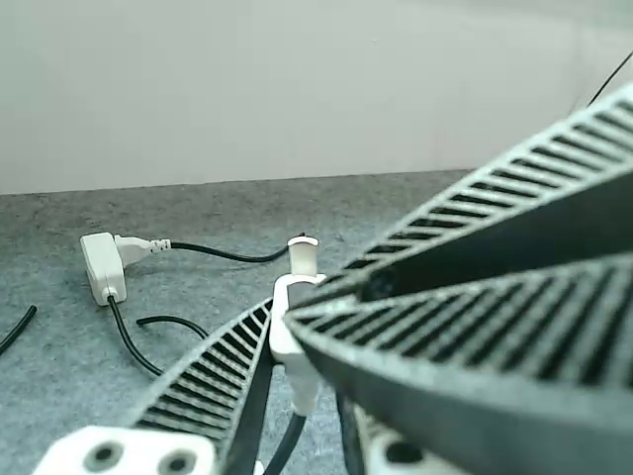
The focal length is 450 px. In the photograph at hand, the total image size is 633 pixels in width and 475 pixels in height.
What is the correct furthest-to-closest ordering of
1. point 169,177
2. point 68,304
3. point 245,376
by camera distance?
1. point 169,177
2. point 68,304
3. point 245,376

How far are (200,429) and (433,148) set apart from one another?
532mm

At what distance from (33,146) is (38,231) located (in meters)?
0.078

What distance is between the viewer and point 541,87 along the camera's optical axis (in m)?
0.576

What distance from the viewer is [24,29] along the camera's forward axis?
0.360 metres

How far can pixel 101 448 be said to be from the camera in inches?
2.82

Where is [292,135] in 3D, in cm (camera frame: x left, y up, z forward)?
(2.7, 11.4, 48.6)

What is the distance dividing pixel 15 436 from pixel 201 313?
0.452 feet

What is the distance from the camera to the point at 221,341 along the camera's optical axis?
0.351ft

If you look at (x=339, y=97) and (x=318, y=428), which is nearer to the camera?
(x=318, y=428)

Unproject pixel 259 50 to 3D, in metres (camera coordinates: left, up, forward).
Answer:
(0.056, 0.182, 0.433)

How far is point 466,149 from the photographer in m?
0.585

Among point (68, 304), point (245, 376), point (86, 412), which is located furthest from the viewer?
point (68, 304)

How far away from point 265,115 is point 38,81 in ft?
0.664

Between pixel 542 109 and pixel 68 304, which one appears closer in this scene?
pixel 68 304

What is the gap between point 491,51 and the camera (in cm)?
52.6

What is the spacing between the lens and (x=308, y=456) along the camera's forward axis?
24.7 cm

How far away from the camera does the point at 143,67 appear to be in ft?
1.326

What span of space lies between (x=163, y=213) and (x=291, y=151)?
0.151 m

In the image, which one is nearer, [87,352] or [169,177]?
[87,352]

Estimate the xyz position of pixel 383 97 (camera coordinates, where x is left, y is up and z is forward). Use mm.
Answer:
(-74, 159, 501)

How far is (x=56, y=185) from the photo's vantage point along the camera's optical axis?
0.436 meters

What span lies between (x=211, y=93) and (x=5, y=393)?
0.987 feet
